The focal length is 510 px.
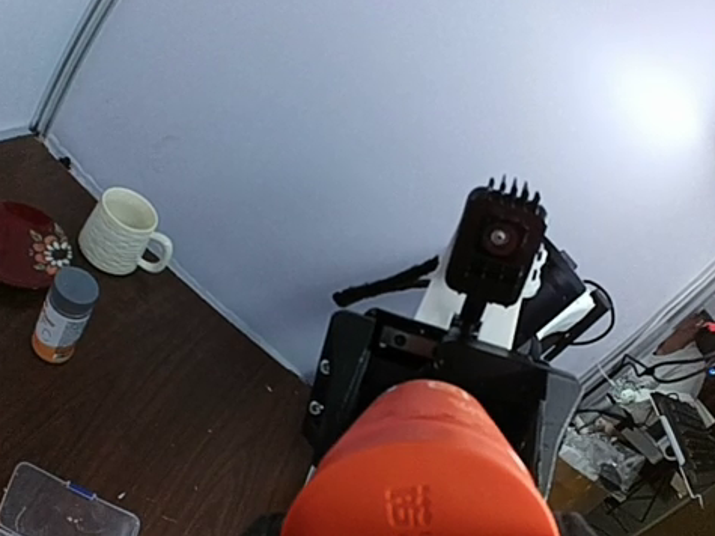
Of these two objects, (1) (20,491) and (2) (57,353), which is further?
(2) (57,353)

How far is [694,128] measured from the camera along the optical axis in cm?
60.2

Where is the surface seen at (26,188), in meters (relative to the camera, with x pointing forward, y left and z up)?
(0.658, 0.507, 0.120)

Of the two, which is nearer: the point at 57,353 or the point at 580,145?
the point at 57,353

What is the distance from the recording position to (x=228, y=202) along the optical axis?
789 mm

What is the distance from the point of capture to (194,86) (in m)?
0.74

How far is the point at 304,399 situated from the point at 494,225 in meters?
0.62

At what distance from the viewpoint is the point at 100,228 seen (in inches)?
25.09

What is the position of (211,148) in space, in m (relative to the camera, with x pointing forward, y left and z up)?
(0.766, 0.232, 0.188)

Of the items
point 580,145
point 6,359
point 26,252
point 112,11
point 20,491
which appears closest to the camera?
point 20,491

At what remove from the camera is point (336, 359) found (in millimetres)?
203

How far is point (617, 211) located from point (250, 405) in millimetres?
600

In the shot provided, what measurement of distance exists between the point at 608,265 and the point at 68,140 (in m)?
0.95

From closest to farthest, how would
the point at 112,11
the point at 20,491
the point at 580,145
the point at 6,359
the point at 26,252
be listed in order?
the point at 20,491
the point at 6,359
the point at 26,252
the point at 580,145
the point at 112,11

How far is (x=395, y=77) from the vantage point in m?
0.68

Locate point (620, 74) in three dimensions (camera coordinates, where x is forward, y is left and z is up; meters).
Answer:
(0.604, -0.361, 0.274)

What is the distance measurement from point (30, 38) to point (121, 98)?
0.631ft

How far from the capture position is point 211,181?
2.572ft

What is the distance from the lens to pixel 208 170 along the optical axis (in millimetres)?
779

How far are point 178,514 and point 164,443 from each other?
3.54 inches

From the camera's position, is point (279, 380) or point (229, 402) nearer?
point (229, 402)

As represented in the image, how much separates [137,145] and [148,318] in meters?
0.31

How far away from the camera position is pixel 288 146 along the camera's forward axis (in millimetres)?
741
